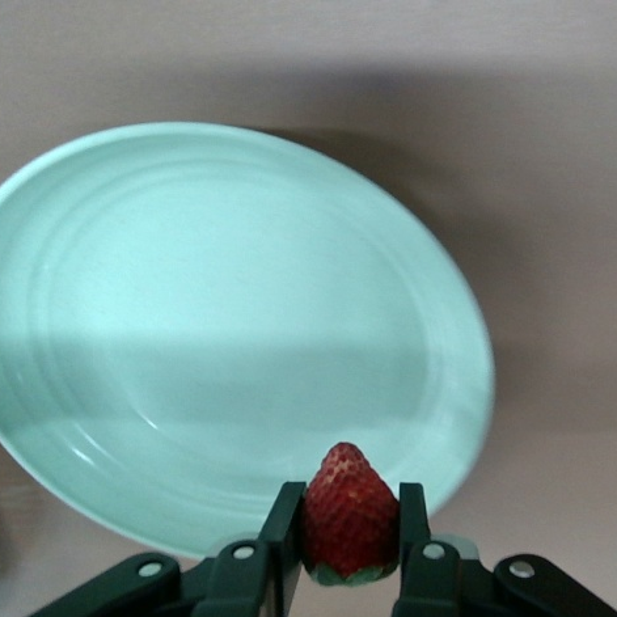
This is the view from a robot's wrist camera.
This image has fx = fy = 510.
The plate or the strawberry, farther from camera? The plate
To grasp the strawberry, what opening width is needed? 2.8 cm
